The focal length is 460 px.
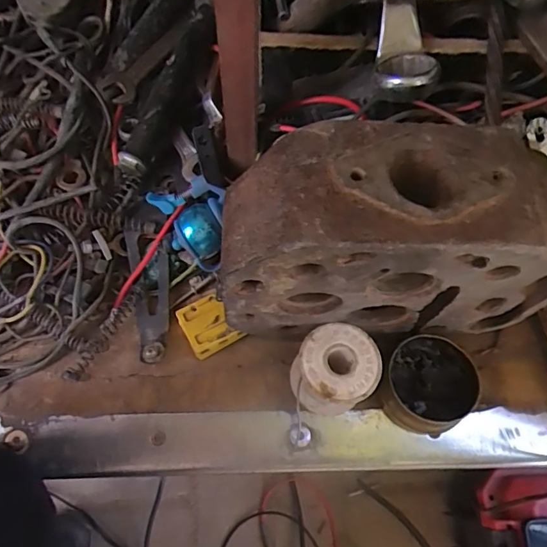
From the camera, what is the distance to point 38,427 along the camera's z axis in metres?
0.33

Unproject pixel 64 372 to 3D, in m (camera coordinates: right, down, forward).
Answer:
(-0.156, 0.074, 0.342)

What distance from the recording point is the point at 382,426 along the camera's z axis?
0.34 m

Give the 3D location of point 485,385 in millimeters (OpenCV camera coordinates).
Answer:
(165, 87, 357)

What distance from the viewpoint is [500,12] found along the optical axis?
0.34m

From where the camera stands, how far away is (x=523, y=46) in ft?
1.13

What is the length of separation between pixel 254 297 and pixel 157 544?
46.8cm

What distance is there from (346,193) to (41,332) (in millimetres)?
258

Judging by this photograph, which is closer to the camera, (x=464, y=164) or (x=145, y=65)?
(x=464, y=164)

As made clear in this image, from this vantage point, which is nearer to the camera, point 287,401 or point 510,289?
point 510,289

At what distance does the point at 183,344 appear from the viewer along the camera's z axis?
1.160 feet

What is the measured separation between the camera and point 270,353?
1.169 feet

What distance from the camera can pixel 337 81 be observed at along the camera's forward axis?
1.154 ft

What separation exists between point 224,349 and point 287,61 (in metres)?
0.22

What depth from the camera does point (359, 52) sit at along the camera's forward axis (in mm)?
337

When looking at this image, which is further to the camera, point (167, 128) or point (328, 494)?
point (328, 494)

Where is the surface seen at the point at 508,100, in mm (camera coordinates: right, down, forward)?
(174, -128, 347)

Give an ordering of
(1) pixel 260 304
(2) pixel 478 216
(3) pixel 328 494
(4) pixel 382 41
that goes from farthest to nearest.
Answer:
(3) pixel 328 494
(4) pixel 382 41
(1) pixel 260 304
(2) pixel 478 216

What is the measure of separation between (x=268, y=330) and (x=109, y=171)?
0.627ft

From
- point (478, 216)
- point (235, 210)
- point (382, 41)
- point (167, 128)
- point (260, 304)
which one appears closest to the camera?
point (478, 216)

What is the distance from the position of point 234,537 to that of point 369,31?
0.58m

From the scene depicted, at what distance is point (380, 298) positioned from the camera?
0.28m

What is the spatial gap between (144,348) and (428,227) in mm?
224
